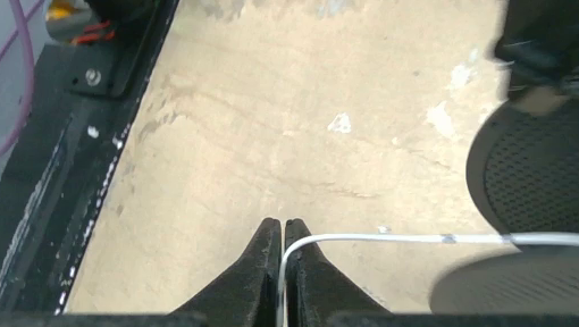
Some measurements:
(1) Tell me how far into the scene the surface at (405, 229) sits, measured from the camera. Answer in metres.
Solution: about 0.323 meters
(2) Tell me how far into the scene the surface at (168, 103) sits, measured from the camera. Answer in metres.
Solution: about 0.420 meters
(3) Tell me how far into the scene the surface at (202, 107) sits, measured from the camera. Answer in metres.
Solution: about 0.408 meters
(4) Tell me how far into the scene the surface at (327, 308) sits, measured from the camera. Answer in metres.
Solution: about 0.081 meters
(5) Tell me how far into the scene the surface at (116, 142) sits, measured from the camera. Answer in metres.
Solution: about 0.417 meters
(6) Tell me how far into the scene the surface at (203, 148) sits, measured from the camera. Answer in metres.
Solution: about 0.393 meters
